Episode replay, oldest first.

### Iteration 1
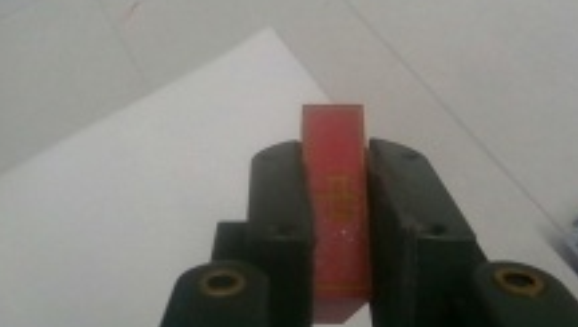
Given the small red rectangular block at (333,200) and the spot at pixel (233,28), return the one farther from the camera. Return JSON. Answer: {"value": "spot at pixel (233,28)"}
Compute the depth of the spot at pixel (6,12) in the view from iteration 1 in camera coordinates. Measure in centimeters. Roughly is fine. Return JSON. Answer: {"value_cm": 28}

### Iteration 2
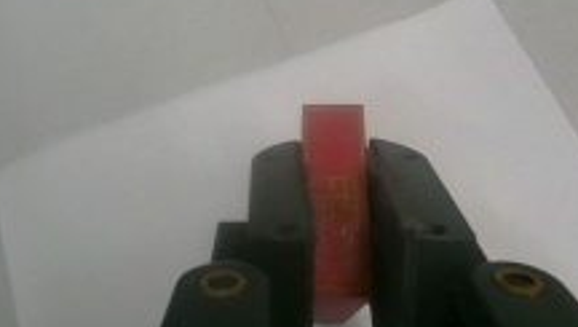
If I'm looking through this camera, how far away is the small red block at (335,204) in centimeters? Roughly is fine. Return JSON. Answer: {"value_cm": 10}
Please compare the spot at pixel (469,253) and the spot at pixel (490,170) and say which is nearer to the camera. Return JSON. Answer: {"value": "spot at pixel (469,253)"}
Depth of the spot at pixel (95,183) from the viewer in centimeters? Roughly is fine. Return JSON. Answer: {"value_cm": 15}
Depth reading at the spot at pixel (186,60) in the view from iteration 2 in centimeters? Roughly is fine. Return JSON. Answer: {"value_cm": 17}
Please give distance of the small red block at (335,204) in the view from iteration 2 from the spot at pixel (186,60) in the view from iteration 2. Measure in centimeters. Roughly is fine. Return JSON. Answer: {"value_cm": 9}
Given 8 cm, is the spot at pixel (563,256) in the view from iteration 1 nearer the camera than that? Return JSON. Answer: {"value": false}
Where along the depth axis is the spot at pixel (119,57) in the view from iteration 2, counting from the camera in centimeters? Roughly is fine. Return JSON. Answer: {"value_cm": 17}
